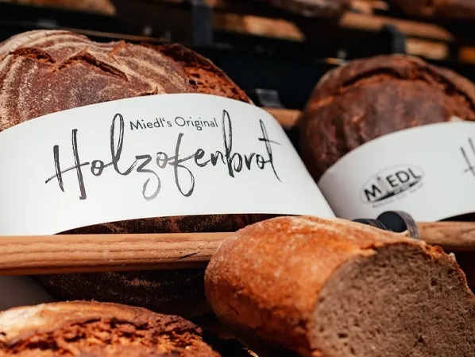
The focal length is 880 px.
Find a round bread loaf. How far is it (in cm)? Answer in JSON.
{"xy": [76, 85], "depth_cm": 67.2}
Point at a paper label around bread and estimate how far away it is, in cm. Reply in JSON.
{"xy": [135, 167], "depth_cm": 63.7}
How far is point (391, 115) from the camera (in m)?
0.837
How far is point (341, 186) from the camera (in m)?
0.815
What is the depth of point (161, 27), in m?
0.950
